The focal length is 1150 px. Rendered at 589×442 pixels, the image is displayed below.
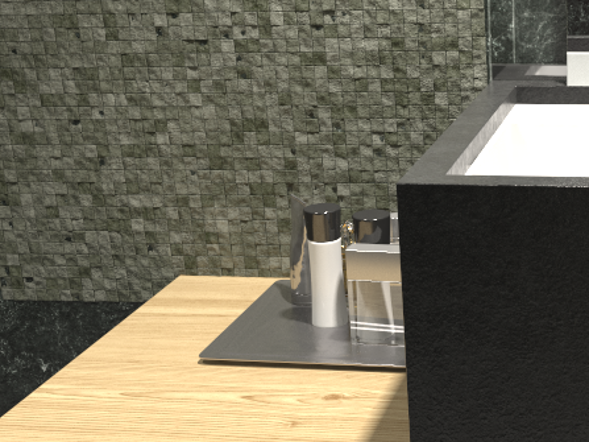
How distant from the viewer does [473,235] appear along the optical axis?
1.14 meters

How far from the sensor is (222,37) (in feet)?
6.00

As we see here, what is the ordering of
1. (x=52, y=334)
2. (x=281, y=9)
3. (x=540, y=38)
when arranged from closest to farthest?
1. (x=540, y=38)
2. (x=281, y=9)
3. (x=52, y=334)

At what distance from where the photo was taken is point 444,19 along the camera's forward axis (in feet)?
5.60

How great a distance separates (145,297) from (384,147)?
0.49m

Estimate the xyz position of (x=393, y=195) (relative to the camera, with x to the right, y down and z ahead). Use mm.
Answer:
(154, -39, 1812)

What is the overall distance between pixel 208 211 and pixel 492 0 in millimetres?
573

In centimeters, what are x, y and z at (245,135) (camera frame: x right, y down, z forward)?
(-7, -13, 186)

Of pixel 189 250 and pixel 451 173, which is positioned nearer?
pixel 451 173

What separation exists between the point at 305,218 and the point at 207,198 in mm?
307

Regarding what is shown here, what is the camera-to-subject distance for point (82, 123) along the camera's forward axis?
6.36 feet

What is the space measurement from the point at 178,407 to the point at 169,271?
53 cm

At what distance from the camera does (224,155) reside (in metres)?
1.88

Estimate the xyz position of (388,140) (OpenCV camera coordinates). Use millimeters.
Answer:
(144, -124, 1787)

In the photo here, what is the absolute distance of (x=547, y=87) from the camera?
1640mm

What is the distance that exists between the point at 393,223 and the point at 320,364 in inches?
9.2

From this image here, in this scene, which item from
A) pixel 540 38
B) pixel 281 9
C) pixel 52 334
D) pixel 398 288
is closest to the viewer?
pixel 540 38

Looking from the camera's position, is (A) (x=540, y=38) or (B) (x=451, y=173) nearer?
(B) (x=451, y=173)

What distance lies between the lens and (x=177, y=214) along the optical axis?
1.93 meters

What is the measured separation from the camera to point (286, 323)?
170cm

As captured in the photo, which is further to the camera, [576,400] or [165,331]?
[165,331]

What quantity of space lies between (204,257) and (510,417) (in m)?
0.85

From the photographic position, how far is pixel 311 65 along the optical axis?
5.88 ft
